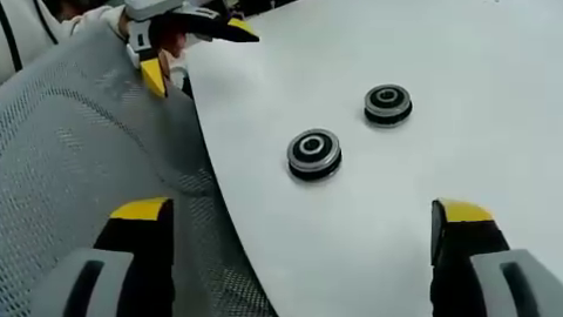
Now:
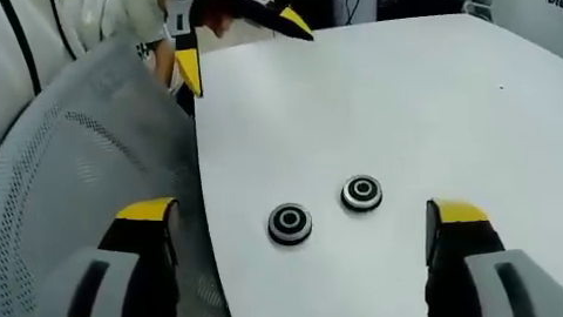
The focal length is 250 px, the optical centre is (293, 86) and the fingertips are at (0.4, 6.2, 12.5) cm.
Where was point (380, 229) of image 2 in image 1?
[412, 140]
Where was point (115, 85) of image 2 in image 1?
[102, 66]
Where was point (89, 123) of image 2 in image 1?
[79, 100]
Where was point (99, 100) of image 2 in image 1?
[87, 78]
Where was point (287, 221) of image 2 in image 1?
[310, 148]
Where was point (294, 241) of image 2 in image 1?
[321, 172]
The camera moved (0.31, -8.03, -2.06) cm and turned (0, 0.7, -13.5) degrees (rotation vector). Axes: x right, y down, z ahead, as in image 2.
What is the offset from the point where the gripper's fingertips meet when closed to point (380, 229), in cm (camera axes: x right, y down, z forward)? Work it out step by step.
Match in image 1: (412, 140)
Lens distortion: too large to triangulate
Estimated depth ≈ 21.4 cm
Right of the camera ≈ 8.9 cm
Down from the camera ≈ 14.6 cm
From the fingertips = (right, down, depth) - fingertips = (8.9, 14.6, 21.4) - (0.4, 6.2, 12.5) = (8.5, 8.4, 8.9) cm
Between the fingers? no
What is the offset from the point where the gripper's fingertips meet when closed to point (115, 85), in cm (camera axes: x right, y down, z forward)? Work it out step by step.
Match in image 1: (102, 66)
Lens distortion: too large to triangulate
Estimated depth ≈ 25.4 cm
Right of the camera ≈ -22.2 cm
Down from the camera ≈ -0.2 cm
From the fingertips = (right, down, depth) - fingertips = (-22.2, -0.2, 25.4) - (0.4, 6.2, 12.5) = (-22.6, -6.4, 12.9) cm
Between the fingers? no
